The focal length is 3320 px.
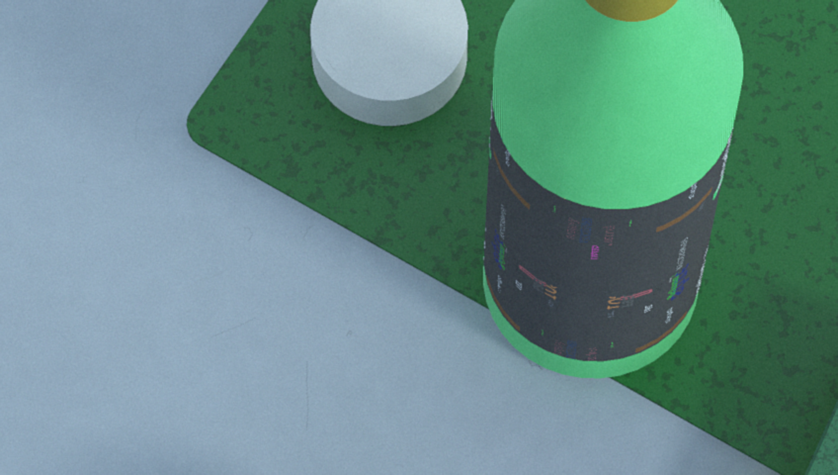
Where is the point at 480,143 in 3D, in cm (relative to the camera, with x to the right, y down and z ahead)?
(2.0, -3.0, 108.4)

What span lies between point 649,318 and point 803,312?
70mm

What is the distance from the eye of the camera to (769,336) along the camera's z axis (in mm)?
1057

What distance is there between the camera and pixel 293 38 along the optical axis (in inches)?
43.26

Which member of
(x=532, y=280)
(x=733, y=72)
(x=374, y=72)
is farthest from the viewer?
(x=374, y=72)

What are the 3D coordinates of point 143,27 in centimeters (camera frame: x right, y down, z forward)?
(-9.1, -7.0, 110.2)

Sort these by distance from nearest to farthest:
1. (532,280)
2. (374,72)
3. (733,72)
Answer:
(733,72), (532,280), (374,72)

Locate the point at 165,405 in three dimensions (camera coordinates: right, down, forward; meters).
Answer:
(-0.080, 0.053, 1.049)

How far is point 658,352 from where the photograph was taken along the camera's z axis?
1.05m

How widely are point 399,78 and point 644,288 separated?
12.9 cm

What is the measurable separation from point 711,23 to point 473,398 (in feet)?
0.64

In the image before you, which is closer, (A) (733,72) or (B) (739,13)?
(A) (733,72)

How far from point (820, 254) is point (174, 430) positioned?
215 mm

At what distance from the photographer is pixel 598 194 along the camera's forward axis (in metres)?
0.92

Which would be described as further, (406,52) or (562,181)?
(406,52)

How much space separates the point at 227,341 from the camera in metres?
1.06

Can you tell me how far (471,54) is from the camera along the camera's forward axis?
3.598 feet

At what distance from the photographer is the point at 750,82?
43.02 inches

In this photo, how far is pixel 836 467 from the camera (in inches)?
39.34

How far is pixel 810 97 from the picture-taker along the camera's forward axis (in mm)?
1091

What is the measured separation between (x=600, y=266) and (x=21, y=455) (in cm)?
20.2

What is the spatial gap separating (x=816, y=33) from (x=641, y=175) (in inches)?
8.23

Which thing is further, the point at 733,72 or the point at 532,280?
the point at 532,280
